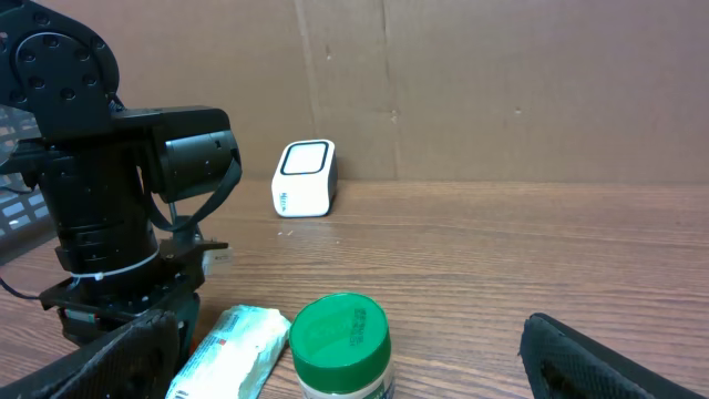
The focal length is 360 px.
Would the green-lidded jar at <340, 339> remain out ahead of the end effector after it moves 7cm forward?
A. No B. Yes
B.
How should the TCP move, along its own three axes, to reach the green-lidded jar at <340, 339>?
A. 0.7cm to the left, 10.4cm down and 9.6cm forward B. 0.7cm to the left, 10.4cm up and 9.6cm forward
A.
